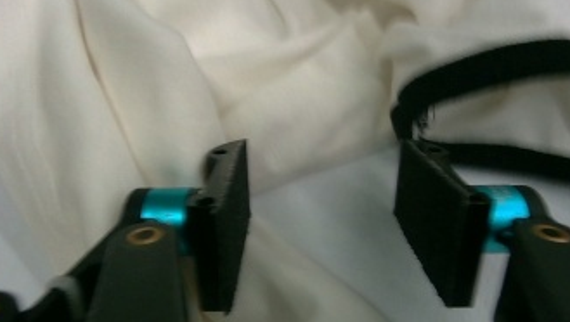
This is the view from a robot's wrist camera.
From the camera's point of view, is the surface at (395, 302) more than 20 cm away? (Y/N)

N

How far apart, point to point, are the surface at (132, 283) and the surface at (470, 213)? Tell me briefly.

Roughly 5.8 cm.

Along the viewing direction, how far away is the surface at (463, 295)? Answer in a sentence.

It's 7.3 cm away.

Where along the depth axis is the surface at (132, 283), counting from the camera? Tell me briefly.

Maybe 5.5 cm.

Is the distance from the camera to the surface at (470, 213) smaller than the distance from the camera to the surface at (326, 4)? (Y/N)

Y

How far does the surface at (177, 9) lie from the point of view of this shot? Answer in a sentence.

It's roughly 14.7 cm from the lens.

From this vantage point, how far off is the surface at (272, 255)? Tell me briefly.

Looks like 9.2 cm.

